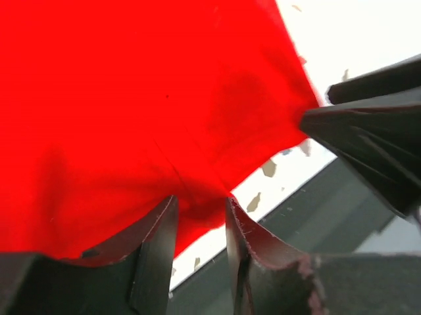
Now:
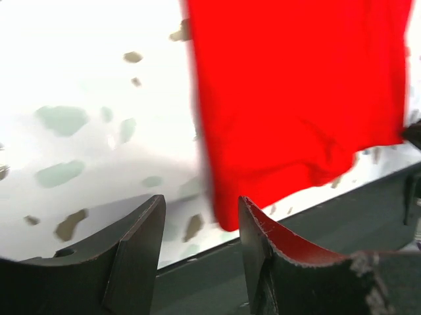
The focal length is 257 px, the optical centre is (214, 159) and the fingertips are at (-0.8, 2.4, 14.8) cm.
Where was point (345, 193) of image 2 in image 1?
[279, 204]
